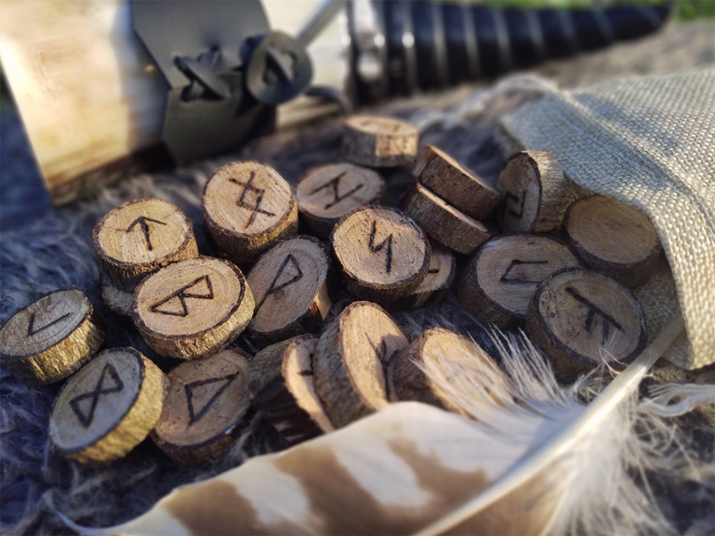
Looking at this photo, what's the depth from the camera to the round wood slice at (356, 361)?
Approximately 17 cm.

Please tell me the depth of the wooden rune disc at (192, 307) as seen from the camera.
Looks like 18 cm.

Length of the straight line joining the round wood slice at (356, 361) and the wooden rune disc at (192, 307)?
It's about 4 cm.

